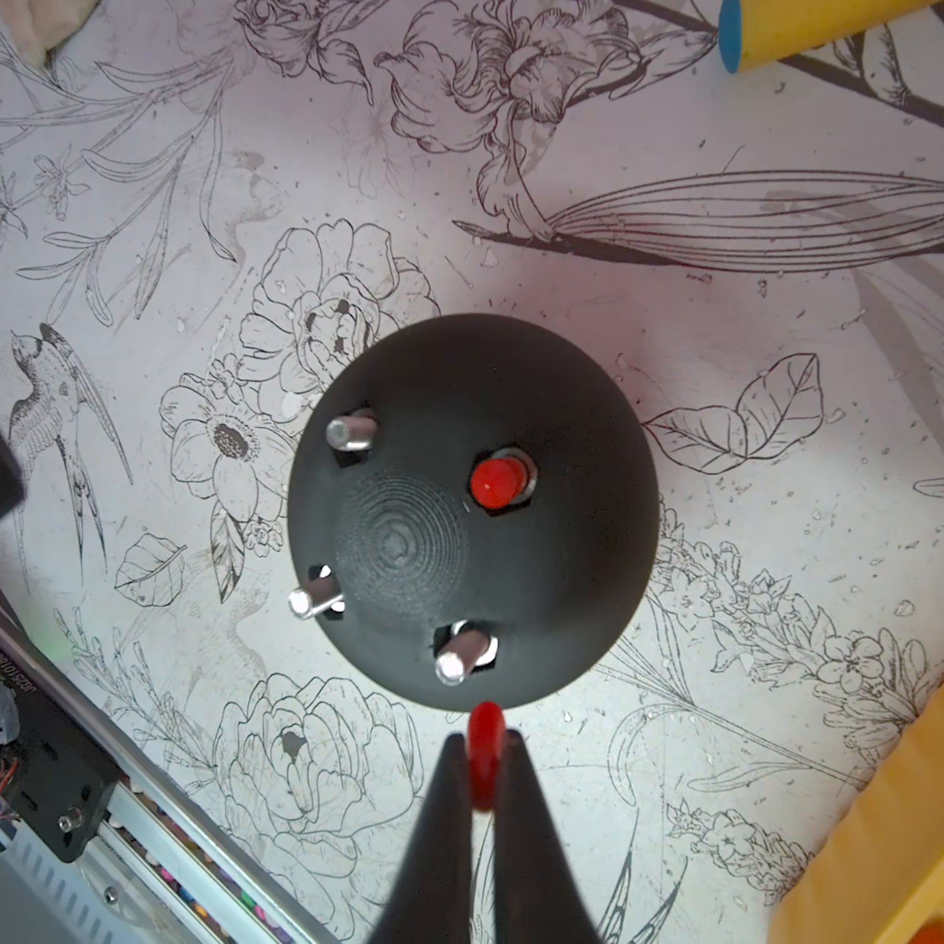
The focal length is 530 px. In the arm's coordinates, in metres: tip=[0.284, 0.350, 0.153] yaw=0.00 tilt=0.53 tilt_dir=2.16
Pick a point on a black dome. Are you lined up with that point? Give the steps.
Black dome: pixel (556, 572)
Spot straight below the gripper: (483, 766)
Error right in the picture ≈ 0.007 m
Error up in the picture ≈ 0.026 m
Picture right, in the arm's axes = (cos(yaw), sin(yaw)) = (cos(0.00), sin(0.00)) = (1.000, 0.000)
Picture up, in the arm's axes = (-sin(yaw), cos(yaw)) = (0.000, 1.000)
Move = error right × picture right + error up × picture up = 0.007 × (1.000, 0.000) + 0.026 × (0.000, 1.000) = (0.007, 0.026) m
New position = tip + move = (0.284, 0.350) + (0.007, 0.026) = (0.291, 0.376) m
Distance to move = √(0.007² + 0.026²) = 0.027 m
Lined up (within 0.02 m)? 0.027 ≥ 0.02, so no
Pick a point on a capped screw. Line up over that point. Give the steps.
Capped screw: pixel (500, 482)
Spot straight below the gripper: (483, 766)
Error right in the picture ≈ -0.002 m
Error up in the picture ≈ 0.046 m
Picture right, in the arm's axes = (cos(yaw), sin(yaw)) = (cos(0.00), sin(0.00)) = (1.000, 0.000)
Picture up, in the arm's axes = (-sin(yaw), cos(yaw)) = (0.000, 1.000)
Move = error right × picture right + error up × picture up = -0.002 × (1.000, 0.000) + 0.046 × (0.000, 1.000) = (-0.002, 0.046) m
New position = tip + move = (0.284, 0.350) + (-0.002, 0.046) = (0.282, 0.396) m
Distance to move = √((-0.002)² + 0.046²) = 0.046 m
Lined up before moving (within 0.02 m)? 0.046 ≥ 0.02, so no
